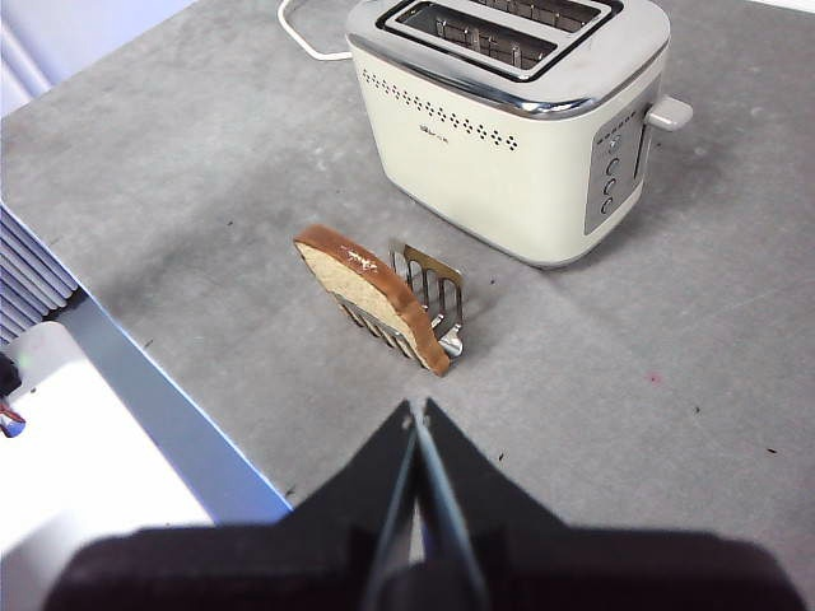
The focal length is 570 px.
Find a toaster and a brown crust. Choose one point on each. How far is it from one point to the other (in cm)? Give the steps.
Toaster: at (516, 111), depth ≈ 38.3 cm
Brown crust: at (318, 236), depth ≈ 38.3 cm
Offset across the image ≈ 15.6 cm
Depth offset = 38.3 − 38.3 = 0.0 cm
Distance = √(offset across the image² + depth offset²) = √(15.6² + 0.0²) = 15.6 cm
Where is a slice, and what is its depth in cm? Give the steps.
Position in the image: (349, 273)
Edge pixels: (301, 234), (436, 338)
Size in pixels = √((436 − 301)² + (338 − 234)²) = 170 px
Real size ≈ 12.0 cm
Depth = focal length × real size / size in pixels = 570 × 12.0 / 170 = 40.2 cm
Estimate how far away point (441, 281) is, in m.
0.474
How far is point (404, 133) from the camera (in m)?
0.500
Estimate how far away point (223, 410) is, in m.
0.489
